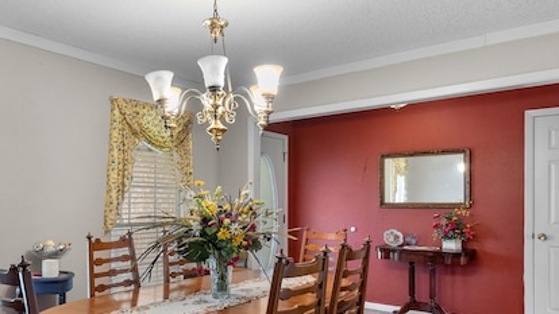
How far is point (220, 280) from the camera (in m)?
2.576
